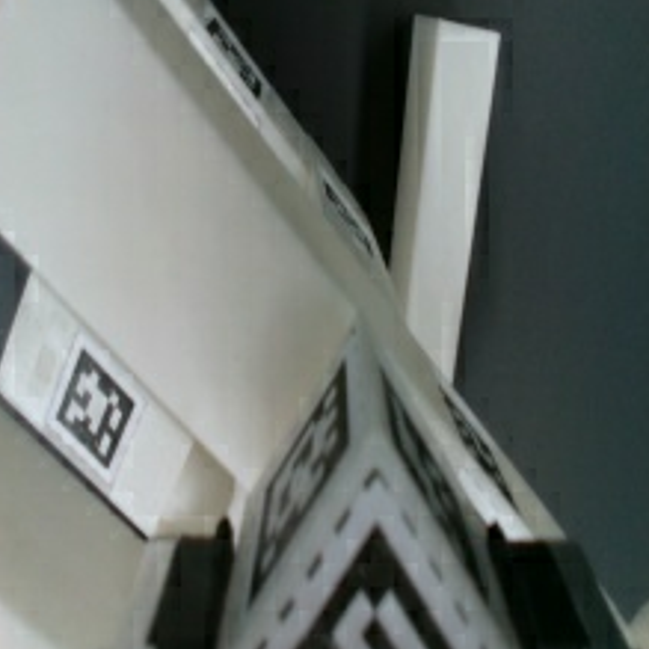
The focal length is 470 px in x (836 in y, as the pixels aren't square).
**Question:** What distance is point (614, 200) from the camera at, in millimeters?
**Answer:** From the viewpoint of this photo, point (614, 200) is 196 millimeters away.

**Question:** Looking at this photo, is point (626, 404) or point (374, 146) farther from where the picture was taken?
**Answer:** Ranking point (626, 404) and point (374, 146) by depth, the farther comes out as point (626, 404).

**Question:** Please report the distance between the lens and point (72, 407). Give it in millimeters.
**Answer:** From where the picture was taken, point (72, 407) is about 151 millimeters away.

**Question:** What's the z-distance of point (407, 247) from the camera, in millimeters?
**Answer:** In this image, the depth of point (407, 247) is roughly 164 millimeters.

